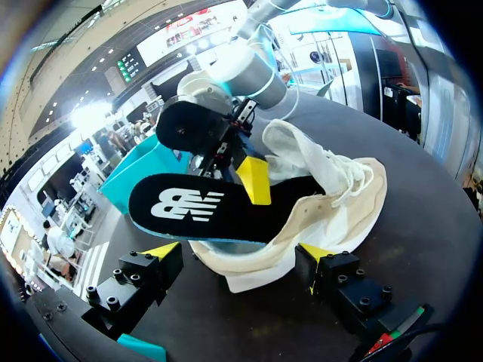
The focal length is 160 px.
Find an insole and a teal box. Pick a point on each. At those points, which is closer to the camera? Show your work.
Insole: at (183, 207), depth ≈ 10.3 cm
Teal box: at (149, 158), depth ≈ 37.4 cm
Compare the depths: 10.3 < 37.4
Closer: insole
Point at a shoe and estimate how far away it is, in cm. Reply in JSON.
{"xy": [333, 222], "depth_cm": 14.0}
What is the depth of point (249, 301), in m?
0.167
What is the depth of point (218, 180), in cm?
12.8
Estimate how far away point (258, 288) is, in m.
0.177
